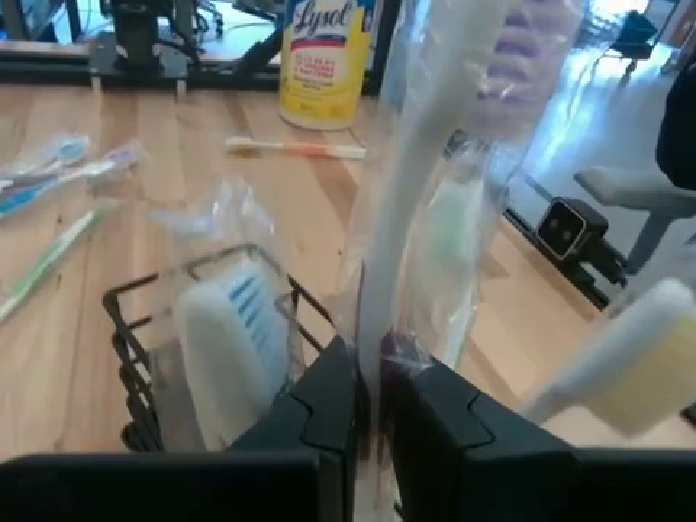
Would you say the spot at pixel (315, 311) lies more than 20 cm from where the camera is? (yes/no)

Yes.

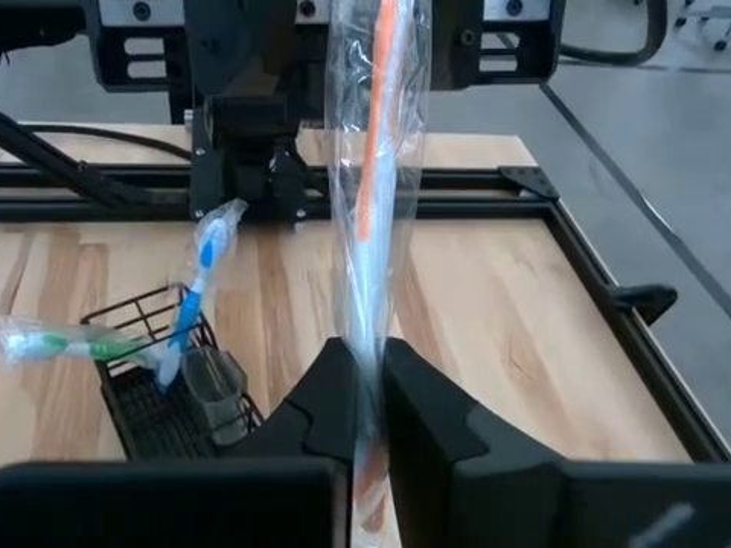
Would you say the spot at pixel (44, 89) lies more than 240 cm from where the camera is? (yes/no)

No.

